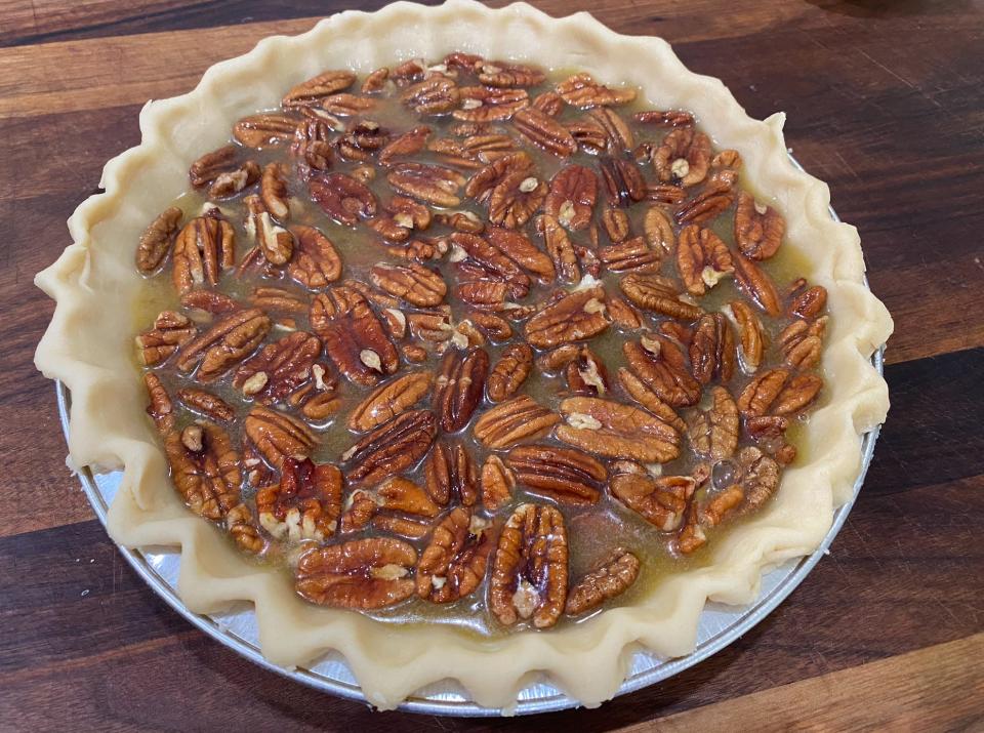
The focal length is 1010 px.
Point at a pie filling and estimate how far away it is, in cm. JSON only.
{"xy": [475, 340], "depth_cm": 31.9}
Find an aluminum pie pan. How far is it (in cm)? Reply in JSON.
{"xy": [455, 696], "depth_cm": 26.1}
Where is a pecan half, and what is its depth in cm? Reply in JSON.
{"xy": [530, 568], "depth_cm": 27.8}
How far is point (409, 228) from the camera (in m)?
0.347
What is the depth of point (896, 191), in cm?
41.6
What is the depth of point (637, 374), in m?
0.313
